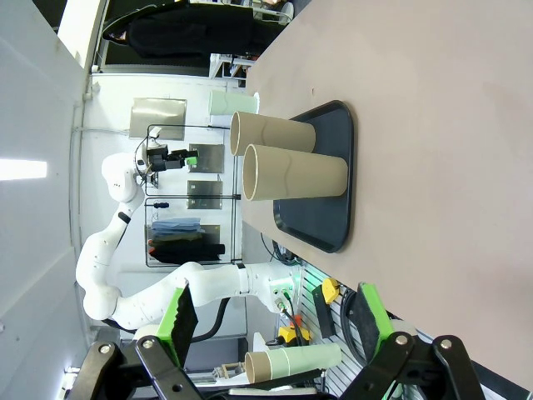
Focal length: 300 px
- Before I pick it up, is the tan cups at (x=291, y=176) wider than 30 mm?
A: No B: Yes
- B
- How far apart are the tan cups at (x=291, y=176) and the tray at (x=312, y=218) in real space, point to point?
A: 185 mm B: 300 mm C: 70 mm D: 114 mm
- A
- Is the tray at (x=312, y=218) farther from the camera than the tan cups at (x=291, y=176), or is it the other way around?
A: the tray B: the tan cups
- A
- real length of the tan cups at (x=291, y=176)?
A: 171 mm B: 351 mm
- A
